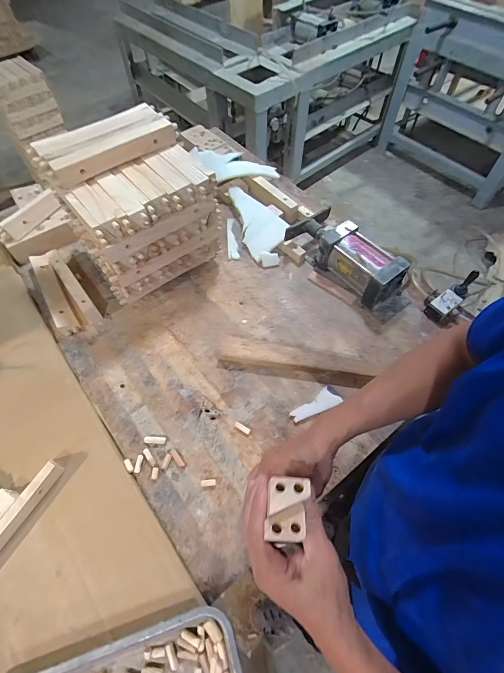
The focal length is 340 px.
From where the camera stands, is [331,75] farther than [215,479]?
Yes

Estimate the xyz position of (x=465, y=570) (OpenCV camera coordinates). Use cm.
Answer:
(17.7, 19.3, 28.2)

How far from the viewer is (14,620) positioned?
1.670ft

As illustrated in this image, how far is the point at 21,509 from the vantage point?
0.554 metres

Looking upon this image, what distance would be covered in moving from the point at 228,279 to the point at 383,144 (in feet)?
6.908

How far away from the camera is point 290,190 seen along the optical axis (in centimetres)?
100.6

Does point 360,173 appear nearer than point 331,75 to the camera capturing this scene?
No

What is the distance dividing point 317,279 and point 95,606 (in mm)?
749

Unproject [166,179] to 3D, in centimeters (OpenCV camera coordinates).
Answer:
(-16.9, -30.8, 67.3)

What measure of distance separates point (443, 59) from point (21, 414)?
7.771 ft

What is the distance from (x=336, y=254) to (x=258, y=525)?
600 millimetres

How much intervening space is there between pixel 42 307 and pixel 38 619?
0.594 meters

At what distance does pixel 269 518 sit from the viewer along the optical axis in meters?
0.333

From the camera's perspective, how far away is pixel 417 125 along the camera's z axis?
7.184 ft

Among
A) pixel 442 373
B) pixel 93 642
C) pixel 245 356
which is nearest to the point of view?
pixel 442 373

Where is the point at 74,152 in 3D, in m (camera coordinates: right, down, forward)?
(-0.341, -0.355, 0.657)

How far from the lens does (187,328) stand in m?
0.770

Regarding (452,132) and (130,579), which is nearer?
(130,579)

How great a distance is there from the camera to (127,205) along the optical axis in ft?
2.085

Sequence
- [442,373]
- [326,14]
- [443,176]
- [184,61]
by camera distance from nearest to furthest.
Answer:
[442,373]
[326,14]
[184,61]
[443,176]

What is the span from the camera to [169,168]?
0.697m

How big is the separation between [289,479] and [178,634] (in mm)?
343

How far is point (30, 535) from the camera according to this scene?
56.2cm
